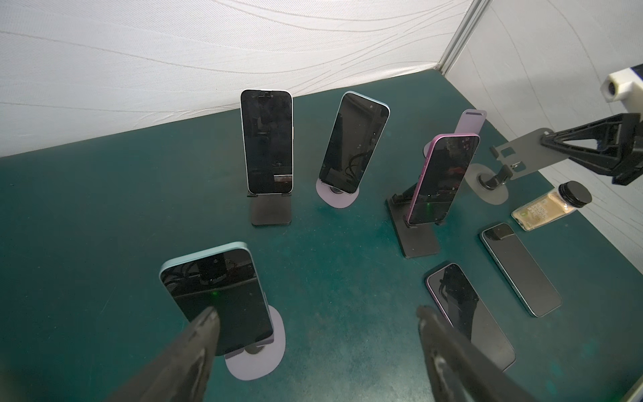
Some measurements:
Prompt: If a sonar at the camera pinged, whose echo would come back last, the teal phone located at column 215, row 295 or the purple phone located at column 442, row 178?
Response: the purple phone

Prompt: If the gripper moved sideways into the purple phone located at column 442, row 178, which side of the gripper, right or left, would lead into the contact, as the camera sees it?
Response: right

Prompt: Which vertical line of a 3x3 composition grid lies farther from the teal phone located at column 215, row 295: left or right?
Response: right

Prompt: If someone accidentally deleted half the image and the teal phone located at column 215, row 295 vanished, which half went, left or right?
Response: left

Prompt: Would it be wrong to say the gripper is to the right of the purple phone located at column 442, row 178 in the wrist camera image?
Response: yes

